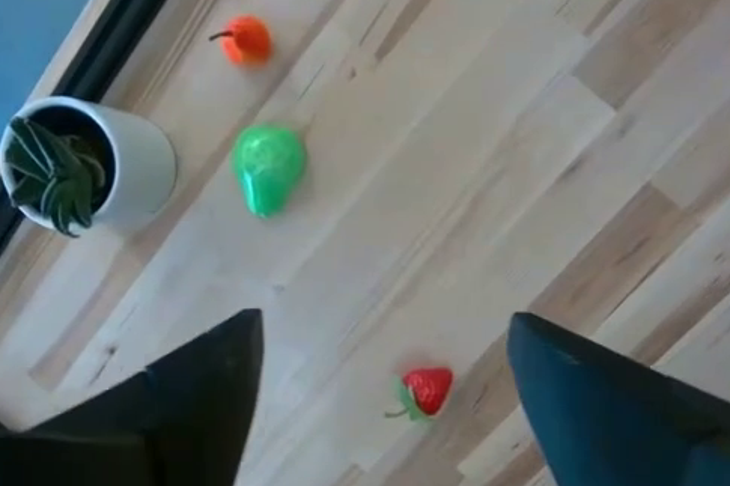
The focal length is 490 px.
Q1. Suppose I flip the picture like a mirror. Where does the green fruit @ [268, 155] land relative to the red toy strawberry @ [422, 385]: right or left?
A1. Right.

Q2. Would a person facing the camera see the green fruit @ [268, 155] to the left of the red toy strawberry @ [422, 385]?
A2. No.

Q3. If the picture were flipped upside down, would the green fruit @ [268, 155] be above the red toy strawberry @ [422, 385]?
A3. No.

